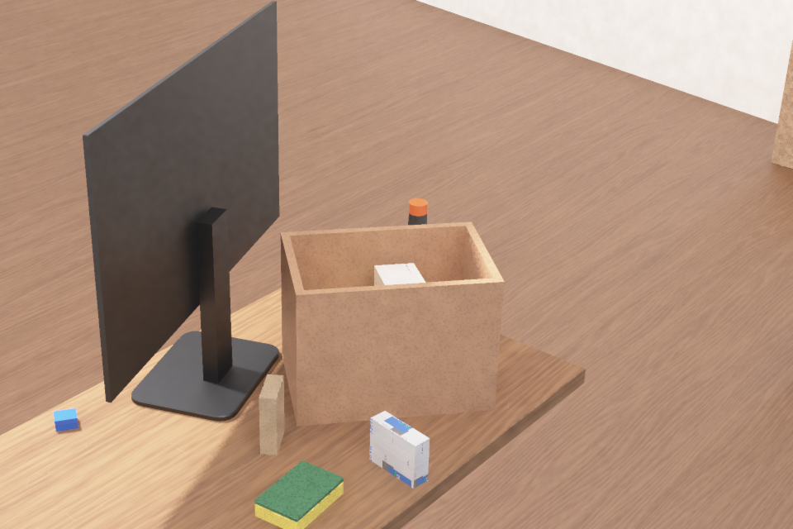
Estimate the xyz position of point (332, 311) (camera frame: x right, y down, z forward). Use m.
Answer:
(-0.090, 0.066, 1.833)

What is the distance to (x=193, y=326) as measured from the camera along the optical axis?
357.1cm

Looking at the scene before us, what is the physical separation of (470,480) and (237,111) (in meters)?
1.326

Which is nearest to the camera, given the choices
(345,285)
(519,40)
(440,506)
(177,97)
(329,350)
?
(177,97)

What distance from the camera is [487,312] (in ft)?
6.176

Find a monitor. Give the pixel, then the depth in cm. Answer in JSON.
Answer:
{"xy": [186, 222], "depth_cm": 184.1}

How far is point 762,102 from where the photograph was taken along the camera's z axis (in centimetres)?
511.7

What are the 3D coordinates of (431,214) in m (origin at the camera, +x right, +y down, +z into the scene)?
(0.115, -0.164, 4.259)

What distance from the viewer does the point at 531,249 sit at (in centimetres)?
405.5

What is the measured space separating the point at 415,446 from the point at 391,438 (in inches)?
1.89

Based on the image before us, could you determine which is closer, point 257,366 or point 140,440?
point 140,440

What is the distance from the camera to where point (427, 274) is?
80.79 inches

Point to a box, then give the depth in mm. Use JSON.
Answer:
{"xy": [272, 414], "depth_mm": 1813}

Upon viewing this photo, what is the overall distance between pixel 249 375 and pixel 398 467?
0.334 meters

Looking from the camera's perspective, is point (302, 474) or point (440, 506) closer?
point (302, 474)

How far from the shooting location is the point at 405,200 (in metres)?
4.351

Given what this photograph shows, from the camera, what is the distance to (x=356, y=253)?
2011mm

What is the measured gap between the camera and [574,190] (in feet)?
14.647

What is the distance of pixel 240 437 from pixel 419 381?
273 mm
